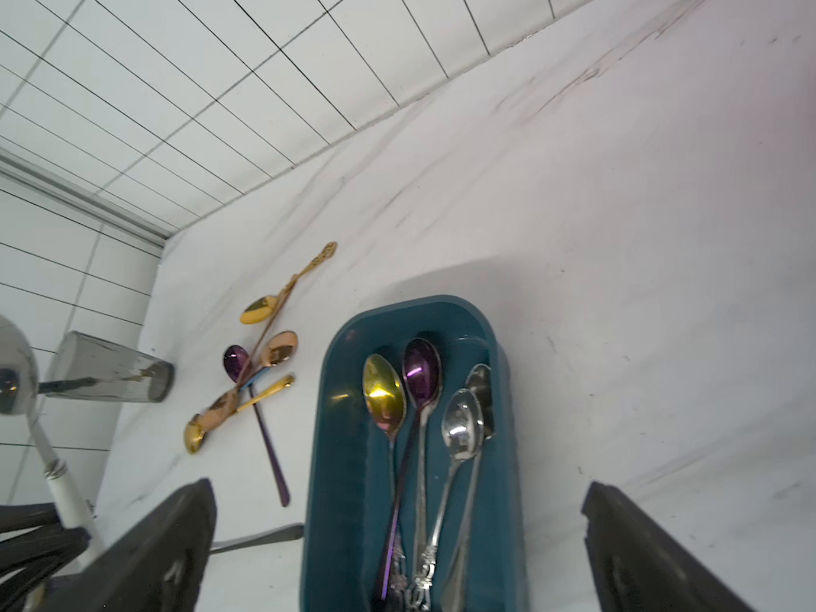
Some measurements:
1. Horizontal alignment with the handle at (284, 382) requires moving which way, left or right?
left
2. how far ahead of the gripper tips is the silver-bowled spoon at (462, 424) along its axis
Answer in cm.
17.3 cm
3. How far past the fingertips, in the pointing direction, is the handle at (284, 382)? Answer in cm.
30.7 cm
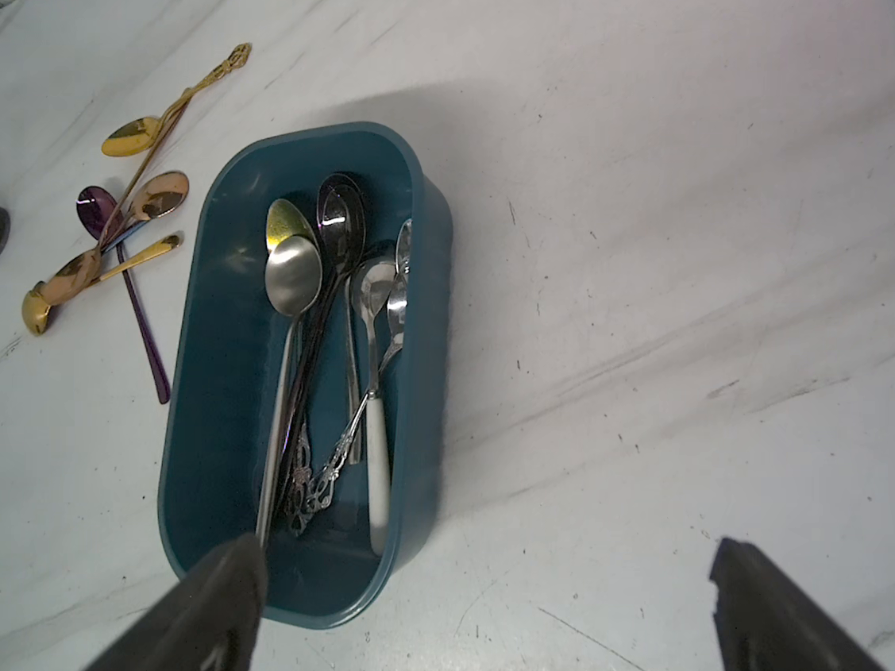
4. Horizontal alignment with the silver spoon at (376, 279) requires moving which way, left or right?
left
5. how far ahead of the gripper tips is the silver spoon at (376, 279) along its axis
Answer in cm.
24.2 cm
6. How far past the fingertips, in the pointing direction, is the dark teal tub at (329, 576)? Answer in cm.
13.2 cm
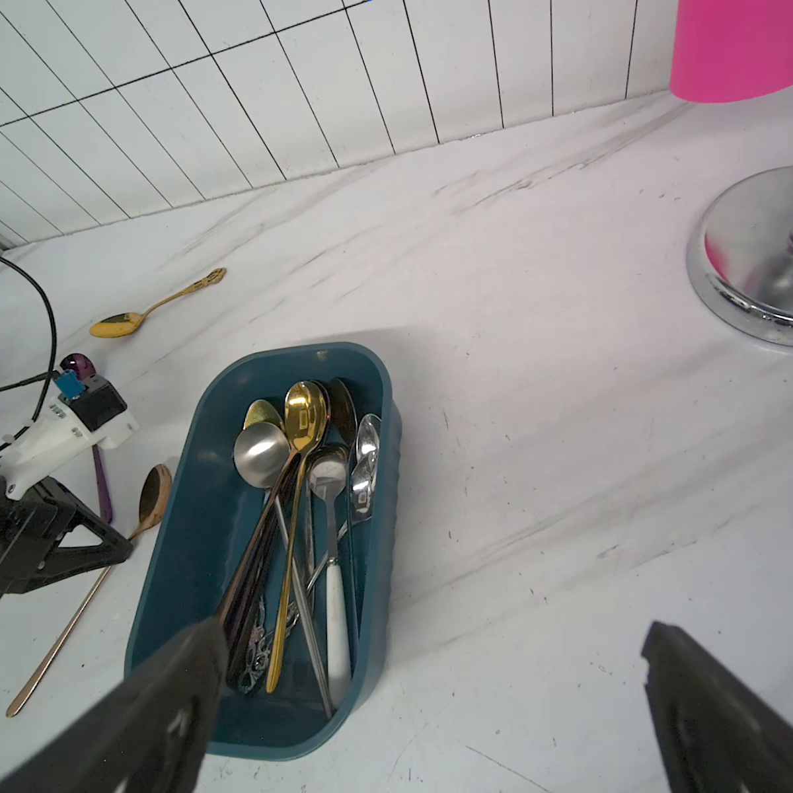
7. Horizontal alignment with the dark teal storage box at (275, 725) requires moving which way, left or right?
left
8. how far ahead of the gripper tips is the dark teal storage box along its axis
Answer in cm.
9.8 cm
